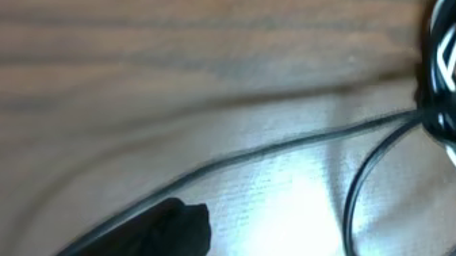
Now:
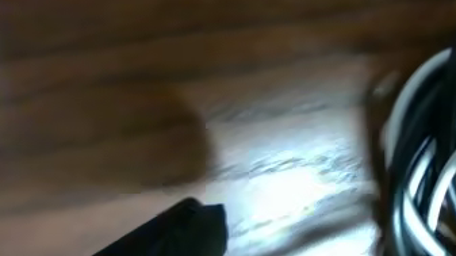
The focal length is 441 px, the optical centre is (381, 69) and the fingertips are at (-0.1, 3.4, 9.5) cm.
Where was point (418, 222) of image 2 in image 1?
[444, 66]
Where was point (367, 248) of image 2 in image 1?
[410, 93]
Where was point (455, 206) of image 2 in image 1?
out of view
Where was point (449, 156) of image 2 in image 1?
out of view
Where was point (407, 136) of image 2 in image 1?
[441, 21]
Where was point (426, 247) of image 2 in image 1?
[446, 82]
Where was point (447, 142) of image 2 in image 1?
out of view
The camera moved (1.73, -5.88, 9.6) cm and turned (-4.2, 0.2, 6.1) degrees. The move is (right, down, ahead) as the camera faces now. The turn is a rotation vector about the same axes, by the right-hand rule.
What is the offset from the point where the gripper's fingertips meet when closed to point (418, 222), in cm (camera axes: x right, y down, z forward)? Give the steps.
In image 1: (444, 66)
Lens distortion: small
Without the rotation = (444, 66) rotated by (4.2, -0.2, -6.1) degrees = (440, 27)
Shift in y = 27 - 222 = -195 px
Pixels from centre = 27 - 69 = -42 px
Depth = (focal length * move down - pixels from centre * move ahead) / shift = (441 * (-5.88) - (-42) * 9.6) / (-195) = (-2593.08 - (-403.2)) / (-195) = -2189.88 / (-195) = 11.2 cm
Right of the camera = (x - centre x) * depth / focal length = (418 - 381) * 11.2 / 441 = 0.9 cm
Down from the camera = (y - centre y) * depth / focal length = (222 - 69) * 11.2 / 441 = 3.9 cm
From the fingertips = (right, down, depth) - fingertips = (0.9, 3.9, 11.2) - (-0.1, 3.4, 9.5) = (1.0, 0.5, 1.7) cm
Between the fingers? maybe
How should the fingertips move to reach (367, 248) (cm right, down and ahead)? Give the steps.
In image 1: (410, 93)
Lens distortion: small
Without the rotation = (410, 93) rotated by (4.2, -0.2, -6.1) degrees = (409, 58)
Shift in y = 58 - 248 = -190 px
Pixels from centre = 58 - 69 = -11 px
Depth = (focal length * move down - pixels from centre * move ahead) / shift = (441 * (-5.88) - (-11) * 9.6) / (-190) = (-2593.08 - (-105.6)) / (-190) = -2487.48 / (-190) = 13.1 cm
Right of the camera = (x - centre x) * depth / focal length = (367 - 381) * 13.1 / 441 = -0.4 cm
Down from the camera = (y - centre y) * depth / focal length = (248 - 69) * 13.1 / 441 = 5.3 cm
From the fingertips = (right, down, depth) - fingertips = (-0.4, 5.3, 13.1) - (-0.1, 3.4, 9.5) = (-0.3, 1.9, 3.6) cm
Between the fingers? no
